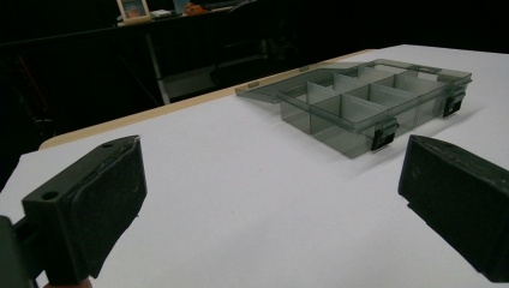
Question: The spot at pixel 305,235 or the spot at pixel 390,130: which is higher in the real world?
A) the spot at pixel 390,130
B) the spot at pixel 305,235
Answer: A

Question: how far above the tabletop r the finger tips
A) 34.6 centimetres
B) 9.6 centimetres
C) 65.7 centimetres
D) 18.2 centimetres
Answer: B

